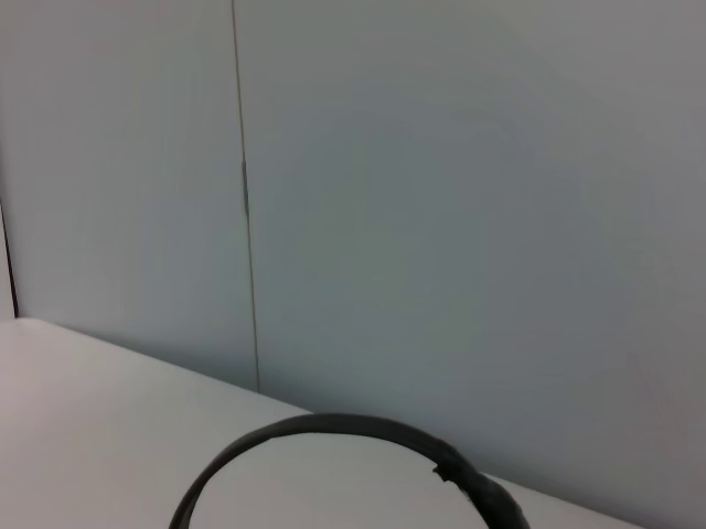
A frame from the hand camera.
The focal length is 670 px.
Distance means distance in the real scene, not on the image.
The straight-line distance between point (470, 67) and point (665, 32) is 11.7cm.
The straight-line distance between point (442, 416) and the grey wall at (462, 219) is 15.1cm.
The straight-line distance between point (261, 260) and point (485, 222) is 22.4cm.
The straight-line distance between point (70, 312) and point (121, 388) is 22.2cm.
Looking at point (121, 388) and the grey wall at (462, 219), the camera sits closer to the grey wall at (462, 219).
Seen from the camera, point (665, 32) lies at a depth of 35.0cm.
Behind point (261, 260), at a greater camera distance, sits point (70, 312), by 20.2cm.
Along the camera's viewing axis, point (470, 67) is 42.7cm out.
